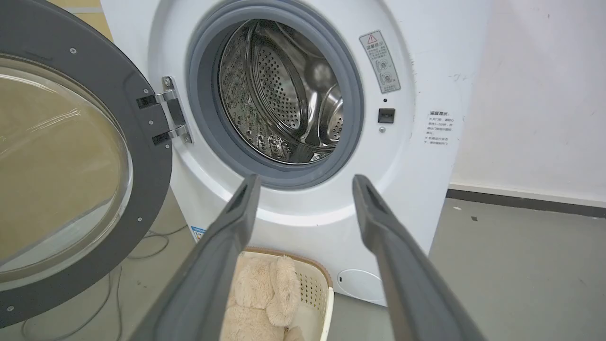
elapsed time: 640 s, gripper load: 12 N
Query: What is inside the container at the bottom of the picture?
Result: It is a fluffy beige item that looks like a stuffed toy.
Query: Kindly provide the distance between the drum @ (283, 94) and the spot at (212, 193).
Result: 39.3 centimetres
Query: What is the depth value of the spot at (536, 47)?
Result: 57.2 centimetres
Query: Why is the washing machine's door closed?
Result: It isn't closed; it's open.
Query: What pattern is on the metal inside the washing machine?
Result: The metal is dotted with many small holes.
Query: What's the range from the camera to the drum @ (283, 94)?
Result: 75.4 centimetres
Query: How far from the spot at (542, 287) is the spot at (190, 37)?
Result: 98.6 centimetres
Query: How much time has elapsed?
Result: 640 s
